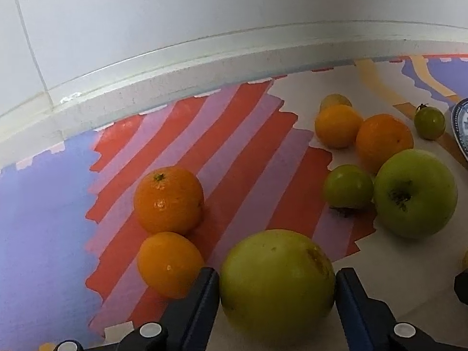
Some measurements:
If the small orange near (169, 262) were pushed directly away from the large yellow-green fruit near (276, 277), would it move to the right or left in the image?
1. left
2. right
1.
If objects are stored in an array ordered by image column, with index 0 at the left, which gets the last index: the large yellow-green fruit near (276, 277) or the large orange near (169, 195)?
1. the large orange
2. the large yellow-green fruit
2.
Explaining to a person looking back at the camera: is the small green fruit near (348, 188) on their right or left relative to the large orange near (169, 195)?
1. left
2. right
1.
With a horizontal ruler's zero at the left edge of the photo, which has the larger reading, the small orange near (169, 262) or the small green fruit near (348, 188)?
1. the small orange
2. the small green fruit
2.
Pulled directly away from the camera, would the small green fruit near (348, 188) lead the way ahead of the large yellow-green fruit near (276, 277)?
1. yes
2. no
1.
